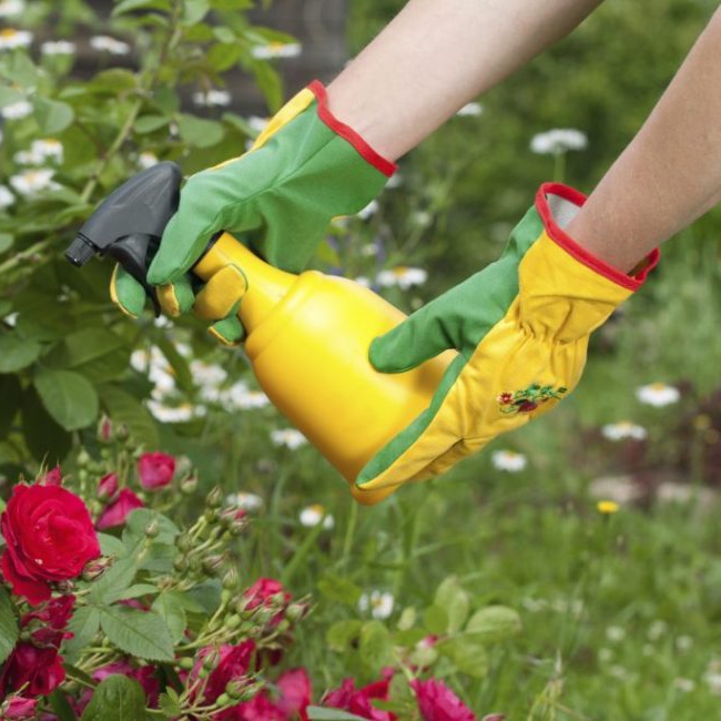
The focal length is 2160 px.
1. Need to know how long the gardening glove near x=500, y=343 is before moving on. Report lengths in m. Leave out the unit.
0.23
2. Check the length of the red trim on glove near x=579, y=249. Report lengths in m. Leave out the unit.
0.08
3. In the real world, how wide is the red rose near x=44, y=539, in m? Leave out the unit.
0.06
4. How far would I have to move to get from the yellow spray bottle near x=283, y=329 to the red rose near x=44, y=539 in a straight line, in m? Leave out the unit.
0.28
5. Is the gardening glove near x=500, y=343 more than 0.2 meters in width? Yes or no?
no
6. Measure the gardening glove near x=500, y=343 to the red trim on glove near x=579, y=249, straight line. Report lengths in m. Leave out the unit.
0.07
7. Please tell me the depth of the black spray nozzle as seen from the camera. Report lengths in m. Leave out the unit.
1.35
